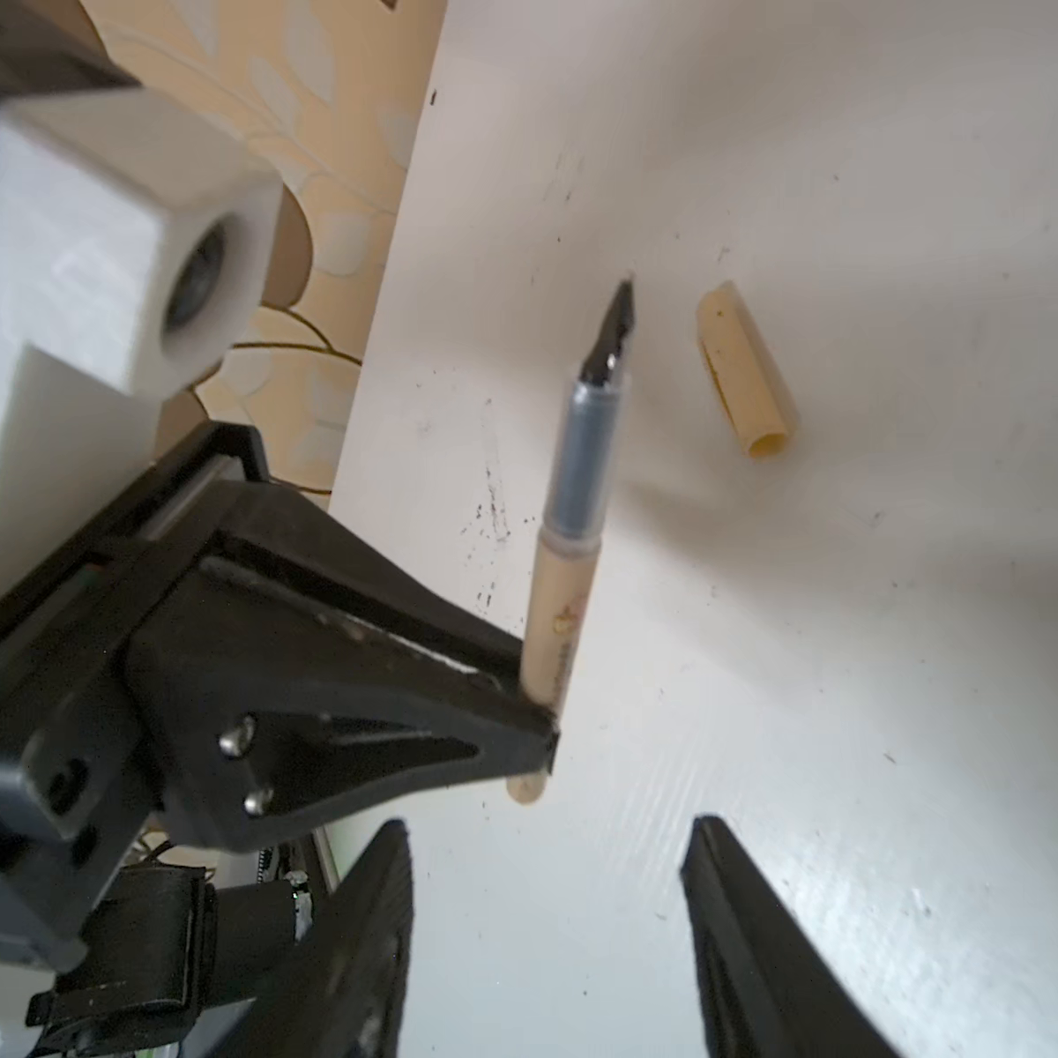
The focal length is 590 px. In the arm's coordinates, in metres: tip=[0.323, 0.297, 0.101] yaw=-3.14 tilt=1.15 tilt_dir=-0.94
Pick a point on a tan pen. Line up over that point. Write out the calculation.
Tan pen: pixel (563, 587)
Where the gripper would land: (544, 851)
Error right in the image ≈ 0.002 m
Error up in the image ≈ 0.040 m
Image right, in the arm's axes = (cos(yaw), sin(yaw)) = (cos(-3.14), sin(-3.14)) = (-1.000, -0.002)
Image up, in the arm's axes = (-sin(yaw), cos(yaw)) = (0.002, -1.000)
Move = error right × image right + error up × image up = 0.002 × (-1.000, -0.002) + 0.040 × (0.002, -1.000) = (-0.002, -0.040) m
Goal = tip + move = (0.323, 0.297) + (-0.002, -0.040) = (0.321, 0.257) m
Length of the move = √((-0.002)² + (-0.040)²) = 0.040 m
Already lined up (within 0.02 m)? 0.040 ≥ 0.02, so no
